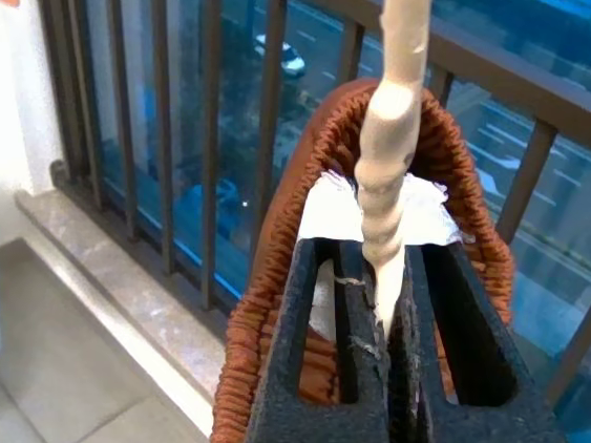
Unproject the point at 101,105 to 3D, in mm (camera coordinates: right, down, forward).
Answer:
(-408, -243, 1435)

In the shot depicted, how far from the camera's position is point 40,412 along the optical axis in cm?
160.1

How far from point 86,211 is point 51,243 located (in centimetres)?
17.6

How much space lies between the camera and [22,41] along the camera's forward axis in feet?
4.809

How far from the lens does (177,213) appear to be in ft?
4.551

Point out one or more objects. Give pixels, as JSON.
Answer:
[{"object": "hanger", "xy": [393, 113]}]

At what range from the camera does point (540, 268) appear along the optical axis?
2.486ft

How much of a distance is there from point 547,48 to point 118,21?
812 millimetres

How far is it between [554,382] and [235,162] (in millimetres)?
608

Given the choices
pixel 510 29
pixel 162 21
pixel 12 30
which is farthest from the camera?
pixel 12 30

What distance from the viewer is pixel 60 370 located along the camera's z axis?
168.4 cm

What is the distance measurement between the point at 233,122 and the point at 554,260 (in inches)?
21.99

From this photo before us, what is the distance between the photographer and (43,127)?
1.624 meters

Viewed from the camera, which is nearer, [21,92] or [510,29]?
[510,29]

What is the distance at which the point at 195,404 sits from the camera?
1.459 m

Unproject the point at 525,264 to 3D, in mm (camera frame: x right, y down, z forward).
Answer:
(263, 49, 761)

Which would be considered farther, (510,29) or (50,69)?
(50,69)

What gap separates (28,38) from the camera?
4.828 ft
